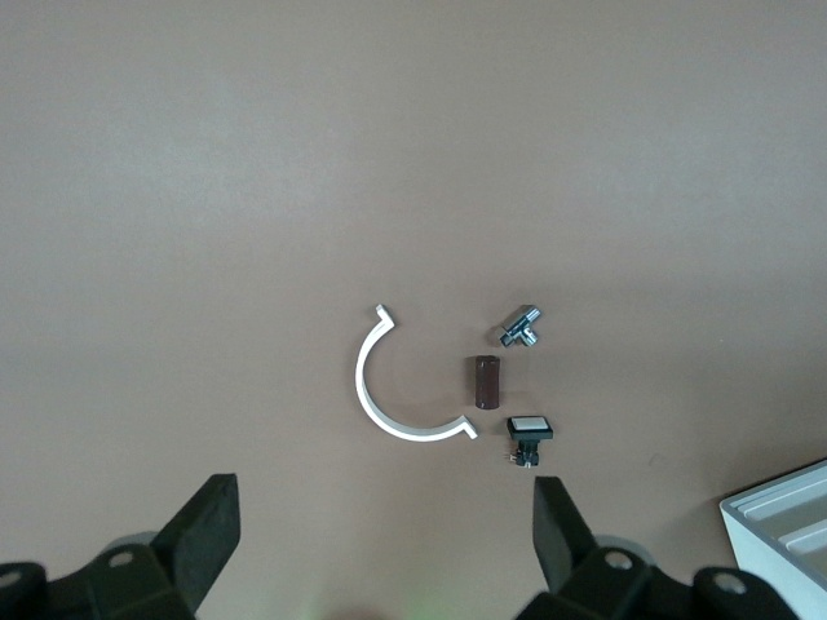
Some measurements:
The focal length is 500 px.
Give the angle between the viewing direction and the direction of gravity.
10 deg
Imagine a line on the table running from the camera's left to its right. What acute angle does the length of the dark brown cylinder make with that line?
89 deg
